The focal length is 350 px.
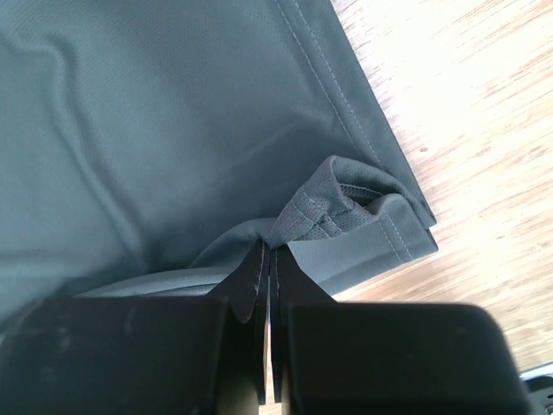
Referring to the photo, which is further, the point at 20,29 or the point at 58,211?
the point at 58,211

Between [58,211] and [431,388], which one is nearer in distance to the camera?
[431,388]

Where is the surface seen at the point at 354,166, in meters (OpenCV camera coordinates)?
(0.036, -0.019, 0.162)

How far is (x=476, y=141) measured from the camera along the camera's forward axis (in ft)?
0.579

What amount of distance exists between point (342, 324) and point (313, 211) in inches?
4.03

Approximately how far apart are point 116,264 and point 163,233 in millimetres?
39

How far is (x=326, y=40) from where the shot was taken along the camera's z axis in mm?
149

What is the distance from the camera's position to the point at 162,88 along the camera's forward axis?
159 millimetres

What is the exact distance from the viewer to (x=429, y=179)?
188mm

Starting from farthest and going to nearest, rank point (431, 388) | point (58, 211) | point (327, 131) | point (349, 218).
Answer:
point (58, 211), point (327, 131), point (349, 218), point (431, 388)

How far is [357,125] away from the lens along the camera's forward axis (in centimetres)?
16.9

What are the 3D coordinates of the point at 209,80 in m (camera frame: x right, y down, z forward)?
(-0.031, -0.058, 0.158)

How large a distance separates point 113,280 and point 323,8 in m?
0.194

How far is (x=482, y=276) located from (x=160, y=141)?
0.218 metres

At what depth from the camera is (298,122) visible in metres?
0.169

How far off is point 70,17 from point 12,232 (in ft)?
0.428

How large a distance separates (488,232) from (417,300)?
0.066m

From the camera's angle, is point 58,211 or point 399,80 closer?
point 399,80

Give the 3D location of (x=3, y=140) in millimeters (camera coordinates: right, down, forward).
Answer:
(-136, -34, 171)

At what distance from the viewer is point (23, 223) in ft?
0.649

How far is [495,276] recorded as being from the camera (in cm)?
23.0

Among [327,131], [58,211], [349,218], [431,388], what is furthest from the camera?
[58,211]

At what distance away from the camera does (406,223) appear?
0.633ft
